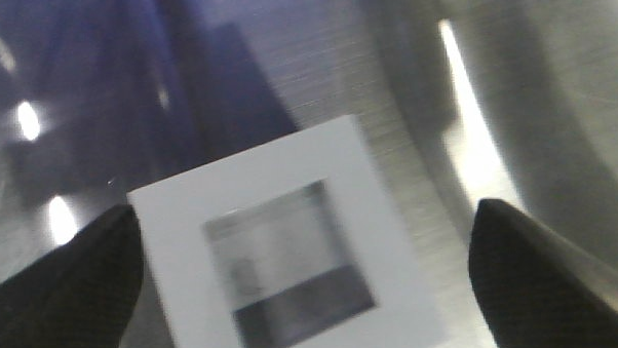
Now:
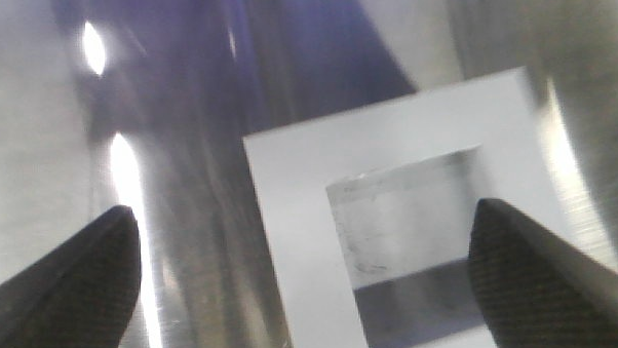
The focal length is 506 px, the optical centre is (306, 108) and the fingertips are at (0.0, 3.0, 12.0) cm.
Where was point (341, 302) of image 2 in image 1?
[221, 323]
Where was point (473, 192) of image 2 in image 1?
[329, 217]
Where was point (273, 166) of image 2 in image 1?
[158, 212]
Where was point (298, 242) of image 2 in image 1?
[181, 275]
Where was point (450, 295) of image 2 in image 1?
[315, 304]
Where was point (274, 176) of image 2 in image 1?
[159, 220]
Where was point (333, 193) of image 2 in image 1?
[211, 229]
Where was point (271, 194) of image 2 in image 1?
[158, 236]
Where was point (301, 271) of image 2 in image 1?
[186, 300]
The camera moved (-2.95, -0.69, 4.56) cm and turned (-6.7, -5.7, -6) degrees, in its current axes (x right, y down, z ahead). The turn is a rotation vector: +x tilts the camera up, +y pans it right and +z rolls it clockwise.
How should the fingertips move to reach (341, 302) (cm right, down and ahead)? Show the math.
In image 1: (221, 323)
Lens distortion: small
With the camera's turn undone = (221, 323) rotated by (6.7, 5.7, 6) degrees = (257, 247)
Parallax in x = 257 - 341 = -84 px
Pixels from centre = 257 - 306 = -49 px
Depth = (focal length · move right - pixels from centre · move ahead) / parallax = (506 · (-2.95) - (-49) · 4.56) / (-84) = (-1492.7 - (-223.44)) / (-84) = -1269.26 / (-84) = 15.1 cm
Right of the camera = (x - centre x) · depth / focal length = (341 - 306) · 15.1 / 506 = 1.0 cm
Down from the camera = (y - centre y) · depth / focal length = (302 - 108) · 15.1 / 506 = 5.8 cm
From the fingertips = (right, down, depth) - fingertips = (1.0, 5.8, 15.1) - (0.0, 3.0, 12.0) = (1.0, 2.8, 3.1) cm
Between the fingers? no
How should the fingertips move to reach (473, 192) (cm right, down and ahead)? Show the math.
In image 1: (329, 217)
Lens distortion: small
With the camera's turn undone = (329, 217) rotated by (6.7, 5.7, 6) degrees = (371, 161)
Parallax in x = 371 - 473 = -102 px
Pixels from centre = 371 - 306 = 65 px
Depth = (focal length · move right - pixels from centre · move ahead) / parallax = (506 · (-2.95) - 65 · 4.56) / (-102) = (-1492.7 - 296.4) / (-102) = -1789.1 / (-102) = 17.5 cm
Right of the camera = (x - centre x) · depth / focal length = (473 - 306) · 17.5 / 506 = 5.8 cm
Down from the camera = (y - centre y) · depth / focal length = (192 - 108) · 17.5 / 506 = 2.9 cm
From the fingertips = (right, down, depth) - fingertips = (5.8, 2.9, 17.5) - (0.0, 3.0, 12.0) = (5.8, -0.1, 5.5) cm
Between the fingers? no
